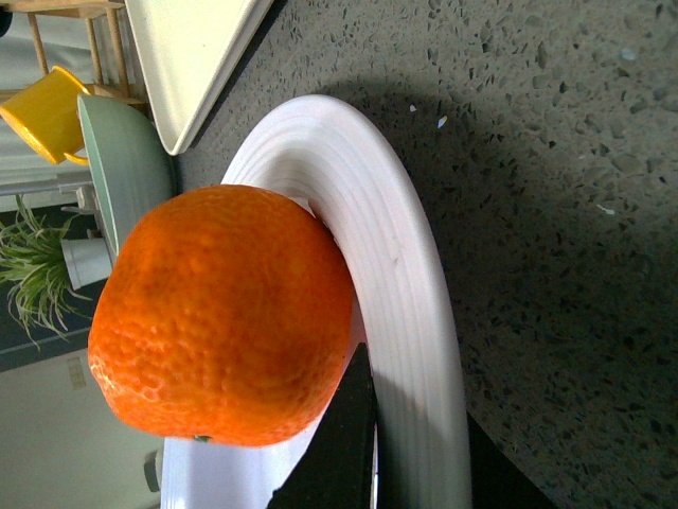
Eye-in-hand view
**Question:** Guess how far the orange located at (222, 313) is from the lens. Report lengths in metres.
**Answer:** 0.088 m

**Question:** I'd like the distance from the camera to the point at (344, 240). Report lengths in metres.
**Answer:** 0.097 m

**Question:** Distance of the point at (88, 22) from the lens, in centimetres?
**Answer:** 54.7 cm

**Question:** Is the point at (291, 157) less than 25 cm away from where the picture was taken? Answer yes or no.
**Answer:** Yes

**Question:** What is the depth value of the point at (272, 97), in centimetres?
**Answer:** 18.1 cm

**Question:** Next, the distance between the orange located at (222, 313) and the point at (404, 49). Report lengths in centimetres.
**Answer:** 8.4 cm

